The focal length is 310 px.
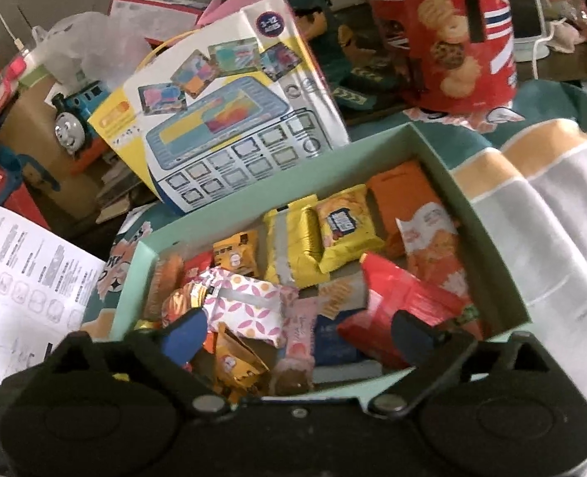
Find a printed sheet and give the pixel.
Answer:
(9, 272)

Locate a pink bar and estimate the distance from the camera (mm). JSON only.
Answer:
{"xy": [300, 330], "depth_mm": 251}

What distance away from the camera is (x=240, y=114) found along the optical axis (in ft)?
1.19

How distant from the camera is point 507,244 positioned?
222 millimetres

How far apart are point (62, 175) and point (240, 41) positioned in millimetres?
641

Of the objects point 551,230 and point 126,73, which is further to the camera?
point 126,73

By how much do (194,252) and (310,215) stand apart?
16.9 cm

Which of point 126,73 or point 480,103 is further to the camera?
point 126,73

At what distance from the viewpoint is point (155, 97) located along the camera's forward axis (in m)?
0.33

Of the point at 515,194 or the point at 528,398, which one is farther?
the point at 515,194

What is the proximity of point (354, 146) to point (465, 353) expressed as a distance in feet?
0.91

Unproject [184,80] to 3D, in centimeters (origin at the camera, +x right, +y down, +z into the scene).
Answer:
(-13.3, -19.1, 32.2)

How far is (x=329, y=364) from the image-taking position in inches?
8.76

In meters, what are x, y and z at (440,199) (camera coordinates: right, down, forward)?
(0.142, -0.038, 0.273)

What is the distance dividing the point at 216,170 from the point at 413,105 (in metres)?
0.30

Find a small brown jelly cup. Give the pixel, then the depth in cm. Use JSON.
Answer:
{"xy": [290, 379], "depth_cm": 22.3}

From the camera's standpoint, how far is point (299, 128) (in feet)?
1.27

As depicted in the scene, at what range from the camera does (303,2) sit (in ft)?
1.53

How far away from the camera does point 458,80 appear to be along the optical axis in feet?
0.98

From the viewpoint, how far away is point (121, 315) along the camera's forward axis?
1.057 feet
